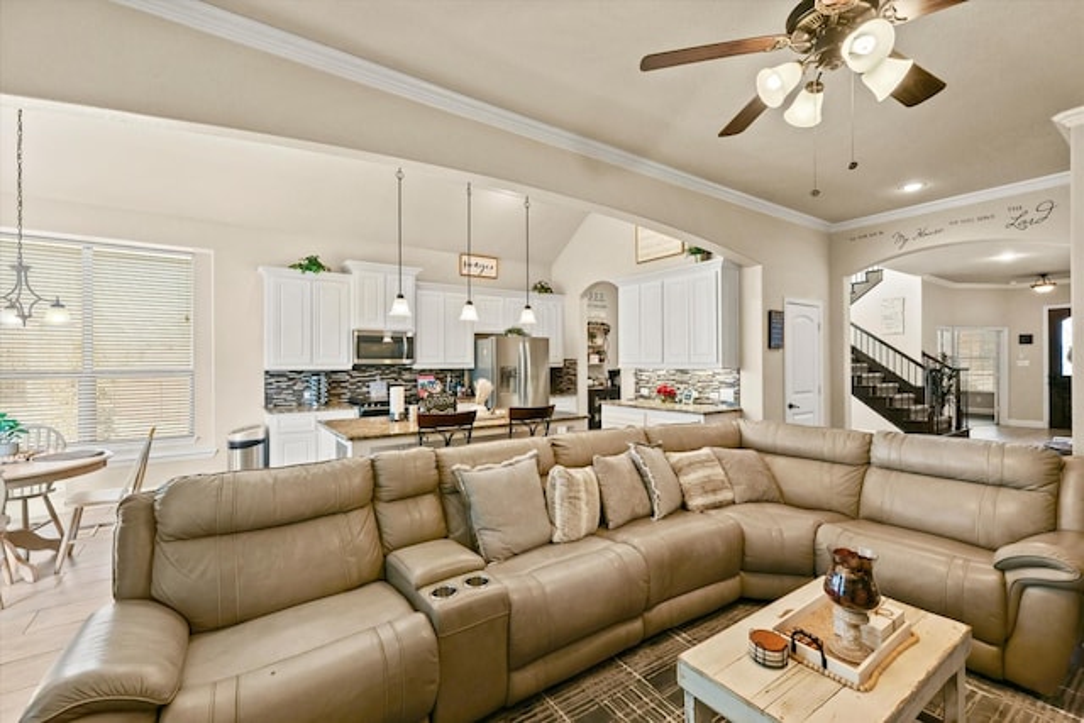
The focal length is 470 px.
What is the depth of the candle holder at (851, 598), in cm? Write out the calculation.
Opposite edges: (848, 548), (857, 663)
Actual size ≈ 40.1 cm
Size in the image = √((857 - 848)² + (663 - 548)²) = 115 px
Distance from the camera = focal length × actual size / size in the image = 470 × 40.1 / 115 = 163.9 cm
